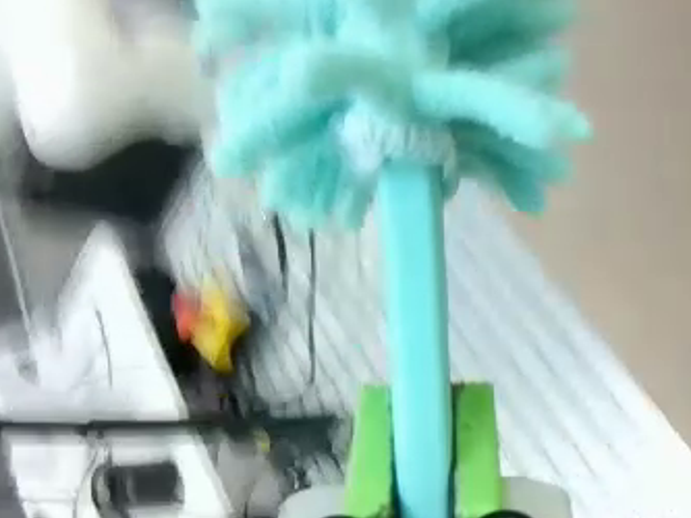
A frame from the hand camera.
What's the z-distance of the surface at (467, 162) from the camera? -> 5.0 in
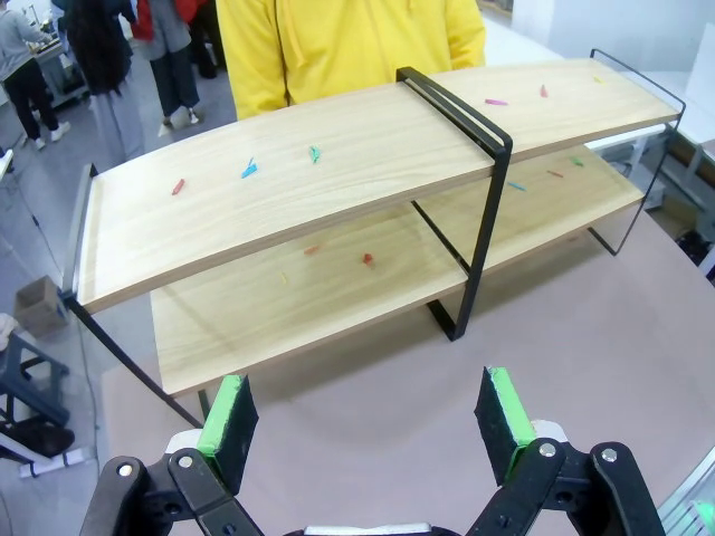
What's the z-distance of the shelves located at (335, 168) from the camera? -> 14.4 in
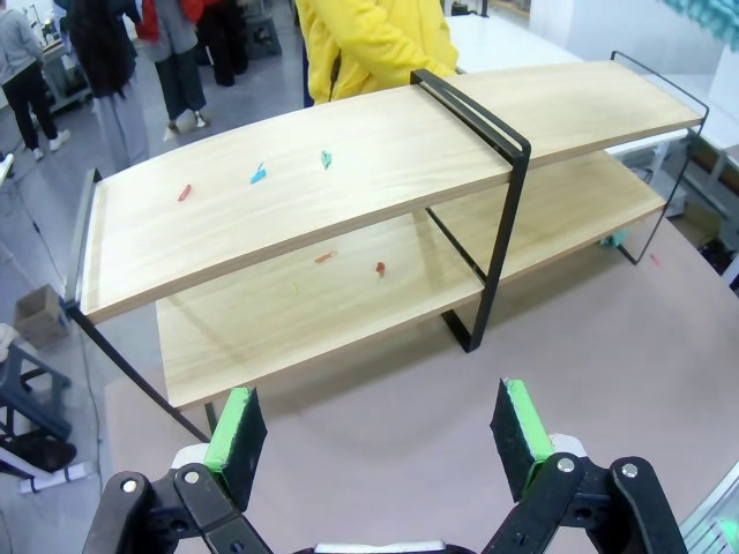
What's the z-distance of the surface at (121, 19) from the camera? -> 63.0 in
